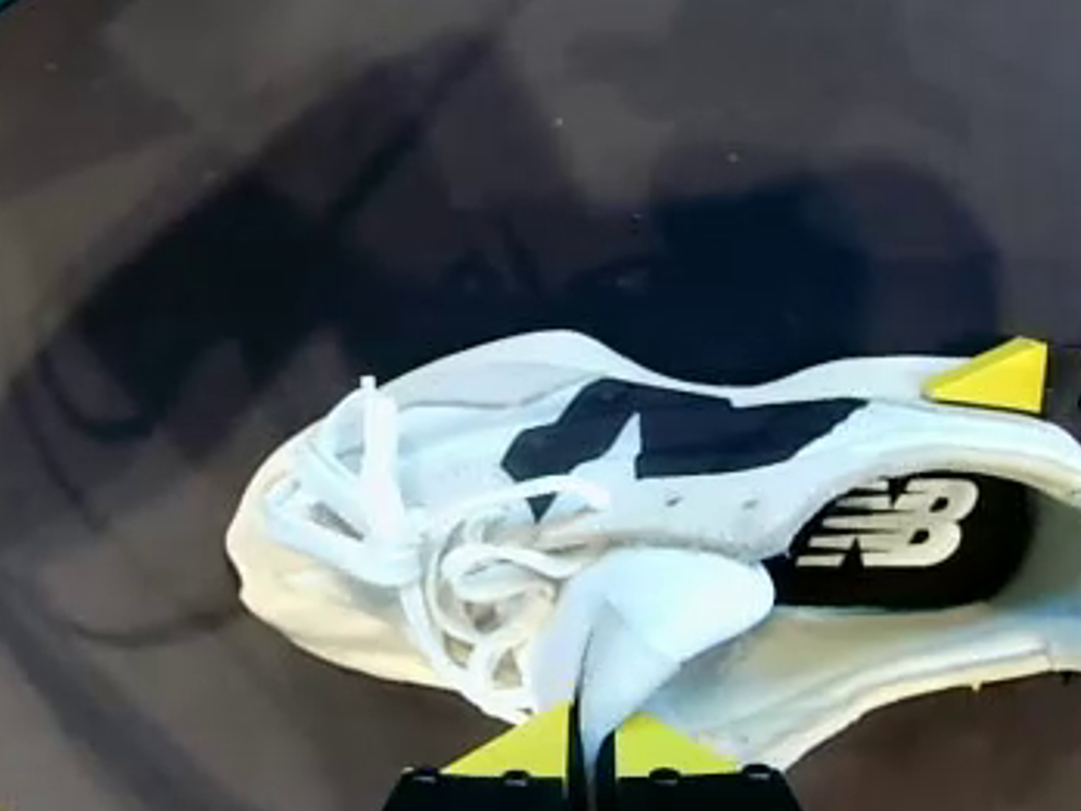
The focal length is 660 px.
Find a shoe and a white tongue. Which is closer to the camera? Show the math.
Shoe: pixel (526, 523), depth: about 15.5 cm
White tongue: pixel (644, 610), depth: about 12.0 cm
Depths: 12.0 < 15.5
Closer to the camera: white tongue
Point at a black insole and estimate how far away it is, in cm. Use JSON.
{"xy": [914, 539], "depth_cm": 19.3}
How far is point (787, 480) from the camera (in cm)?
13.4
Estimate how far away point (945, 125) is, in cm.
19.3
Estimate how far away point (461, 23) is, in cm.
20.1
